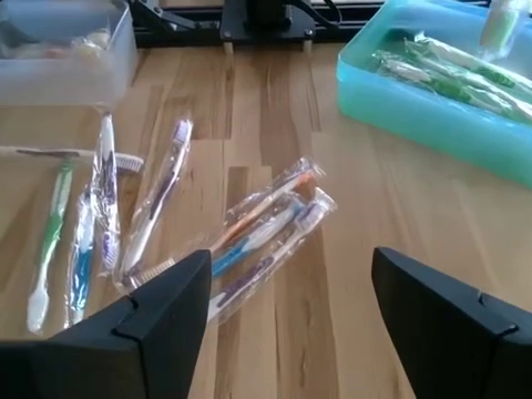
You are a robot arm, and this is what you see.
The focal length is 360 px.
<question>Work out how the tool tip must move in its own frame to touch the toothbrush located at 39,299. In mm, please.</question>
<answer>Go 187 millimeters to the left, 116 millimeters down and 137 millimeters forward.</answer>
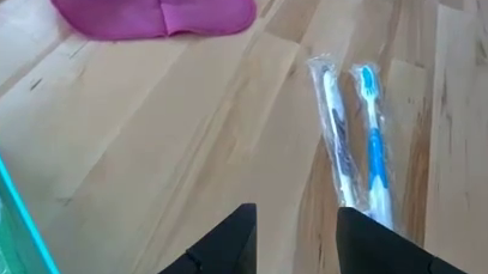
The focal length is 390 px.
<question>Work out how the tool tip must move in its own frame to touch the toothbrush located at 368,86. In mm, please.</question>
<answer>Go 80 millimeters to the right, 3 millimeters up and 240 millimeters forward.</answer>
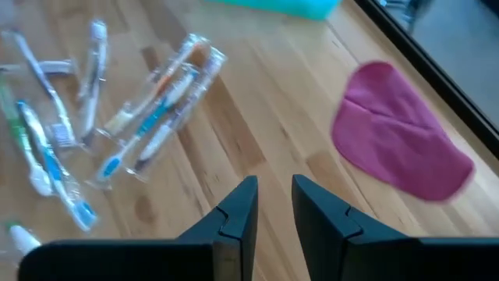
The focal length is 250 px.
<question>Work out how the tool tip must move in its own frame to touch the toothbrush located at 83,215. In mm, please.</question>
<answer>Go 184 millimeters to the left, 105 millimeters down and 113 millimeters forward.</answer>
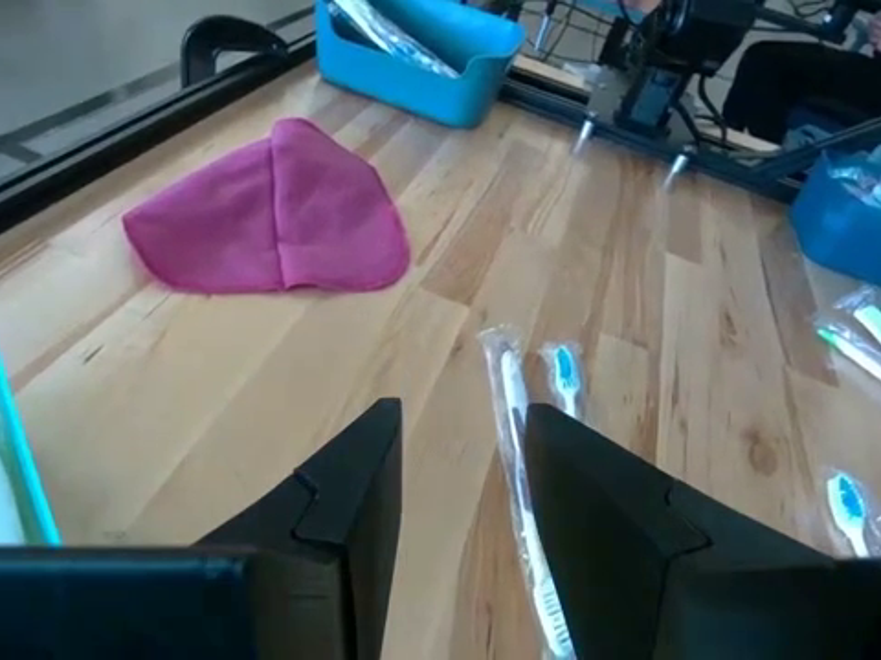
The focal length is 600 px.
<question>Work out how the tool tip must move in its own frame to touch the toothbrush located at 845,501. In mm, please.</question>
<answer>Go 229 millimeters to the right, 142 millimeters down and 178 millimeters forward.</answer>
